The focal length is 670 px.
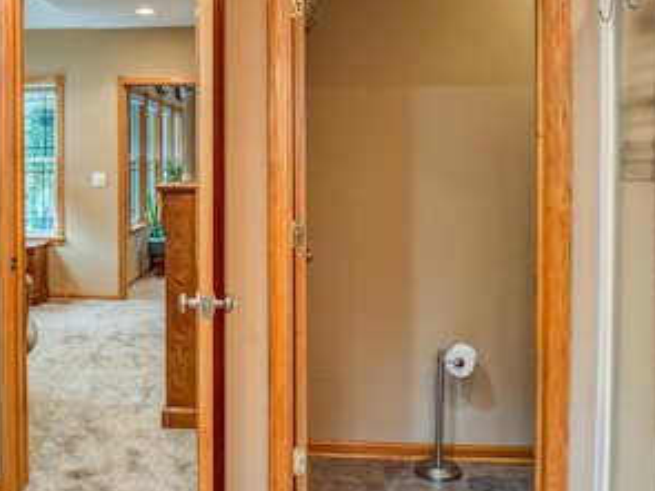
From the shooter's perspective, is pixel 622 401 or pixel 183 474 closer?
pixel 622 401

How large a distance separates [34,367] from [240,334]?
8.76 feet

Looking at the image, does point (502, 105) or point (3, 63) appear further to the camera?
point (502, 105)

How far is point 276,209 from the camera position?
2.07 m

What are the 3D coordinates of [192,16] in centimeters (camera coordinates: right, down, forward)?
(-113, -190, 527)

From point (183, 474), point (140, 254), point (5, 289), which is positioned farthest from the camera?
point (140, 254)

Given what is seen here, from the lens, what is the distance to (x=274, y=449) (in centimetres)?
216

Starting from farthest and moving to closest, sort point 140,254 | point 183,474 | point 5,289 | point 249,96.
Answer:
point 140,254 → point 183,474 → point 5,289 → point 249,96

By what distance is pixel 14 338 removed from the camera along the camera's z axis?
2466mm

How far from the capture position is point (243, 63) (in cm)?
203

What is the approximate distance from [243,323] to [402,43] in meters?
1.53

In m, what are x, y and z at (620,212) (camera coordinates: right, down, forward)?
(0.83, -0.11, 2.13)

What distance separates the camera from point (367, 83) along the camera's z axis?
2977 mm

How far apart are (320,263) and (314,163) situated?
1.47ft

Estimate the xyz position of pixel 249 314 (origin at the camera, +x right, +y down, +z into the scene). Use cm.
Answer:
(-26, 21, 213)

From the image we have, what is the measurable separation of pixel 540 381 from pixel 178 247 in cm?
168

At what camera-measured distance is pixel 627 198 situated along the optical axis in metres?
2.11

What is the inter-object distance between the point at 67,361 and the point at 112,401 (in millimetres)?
856

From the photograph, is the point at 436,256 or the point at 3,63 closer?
the point at 3,63

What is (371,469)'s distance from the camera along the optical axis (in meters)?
3.06

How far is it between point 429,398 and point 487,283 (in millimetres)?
567

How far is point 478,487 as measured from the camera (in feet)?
9.74

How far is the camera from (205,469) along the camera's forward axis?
5.84 feet
